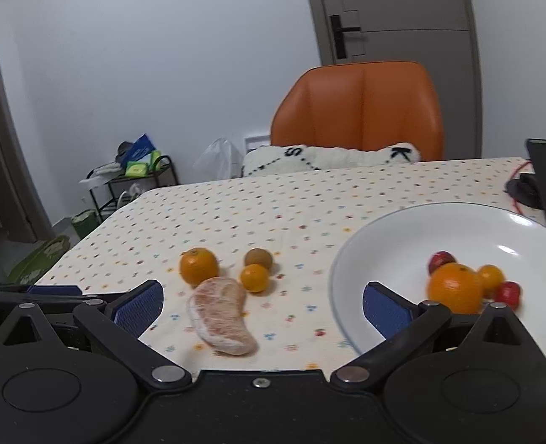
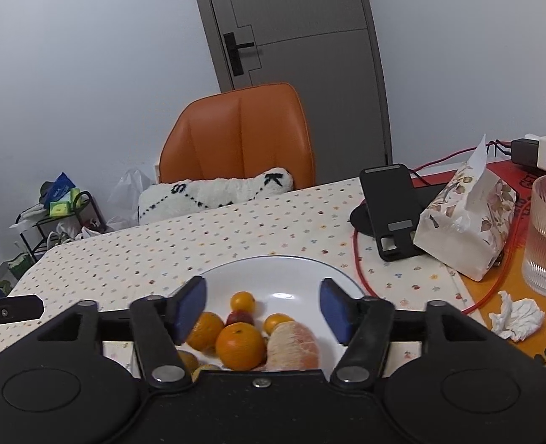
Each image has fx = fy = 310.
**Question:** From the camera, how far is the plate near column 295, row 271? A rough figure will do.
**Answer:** around 12in

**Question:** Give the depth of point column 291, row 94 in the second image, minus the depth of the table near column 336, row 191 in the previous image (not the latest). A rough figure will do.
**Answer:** 11in

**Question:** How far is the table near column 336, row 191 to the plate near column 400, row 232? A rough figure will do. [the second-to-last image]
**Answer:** around 7in

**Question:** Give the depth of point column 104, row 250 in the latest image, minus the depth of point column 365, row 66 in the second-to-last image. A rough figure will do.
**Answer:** -10in

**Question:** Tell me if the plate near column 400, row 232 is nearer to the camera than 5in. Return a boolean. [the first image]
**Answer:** false

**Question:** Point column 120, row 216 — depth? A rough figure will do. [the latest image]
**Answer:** around 66in

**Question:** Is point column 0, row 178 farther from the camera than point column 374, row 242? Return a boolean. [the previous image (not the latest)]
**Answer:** true

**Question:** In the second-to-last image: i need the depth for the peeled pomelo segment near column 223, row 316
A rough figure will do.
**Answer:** around 9in

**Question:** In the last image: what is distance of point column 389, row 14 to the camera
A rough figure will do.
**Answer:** around 46in

